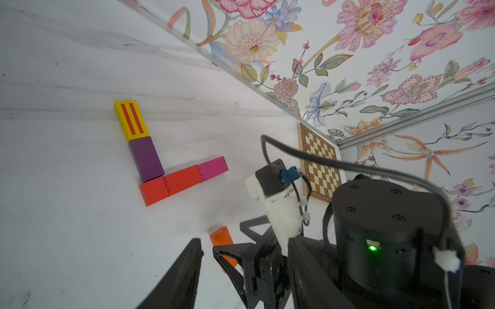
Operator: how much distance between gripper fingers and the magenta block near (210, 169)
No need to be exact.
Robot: 23 centimetres from the fingertips.
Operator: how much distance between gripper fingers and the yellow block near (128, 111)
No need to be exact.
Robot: 26 centimetres from the fingertips.
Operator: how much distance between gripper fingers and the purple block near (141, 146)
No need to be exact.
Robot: 23 centimetres from the fingertips.
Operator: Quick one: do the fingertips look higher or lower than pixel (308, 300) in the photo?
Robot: The fingertips are higher in the photo.
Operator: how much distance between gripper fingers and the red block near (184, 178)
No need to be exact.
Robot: 21 centimetres from the fingertips.
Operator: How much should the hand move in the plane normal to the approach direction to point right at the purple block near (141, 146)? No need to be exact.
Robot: The gripper should go 15 centimetres to the left and 2 centimetres down.
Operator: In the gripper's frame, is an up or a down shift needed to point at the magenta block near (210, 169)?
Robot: Move down.
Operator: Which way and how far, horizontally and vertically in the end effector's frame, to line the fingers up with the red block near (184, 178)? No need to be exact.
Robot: Aligning the claw with the red block near (184, 178) in the gripper's frame takes 10 centimetres to the left and 7 centimetres down.
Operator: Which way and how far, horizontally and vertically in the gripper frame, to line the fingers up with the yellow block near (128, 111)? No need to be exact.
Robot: To center the yellow block near (128, 111) on the tool axis, the gripper moves 17 centimetres to the left and 2 centimetres up.
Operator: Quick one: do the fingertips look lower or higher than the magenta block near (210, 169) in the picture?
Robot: The fingertips are lower in the picture.
